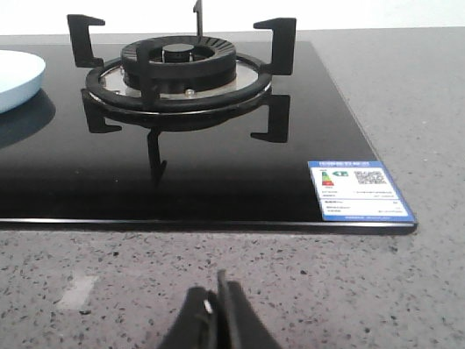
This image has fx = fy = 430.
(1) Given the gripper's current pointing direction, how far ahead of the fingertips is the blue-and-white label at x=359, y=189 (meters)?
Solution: roughly 0.138 m
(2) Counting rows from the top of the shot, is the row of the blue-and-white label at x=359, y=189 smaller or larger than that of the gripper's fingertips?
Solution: smaller
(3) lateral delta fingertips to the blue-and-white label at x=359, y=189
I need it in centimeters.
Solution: right by 8.3 cm
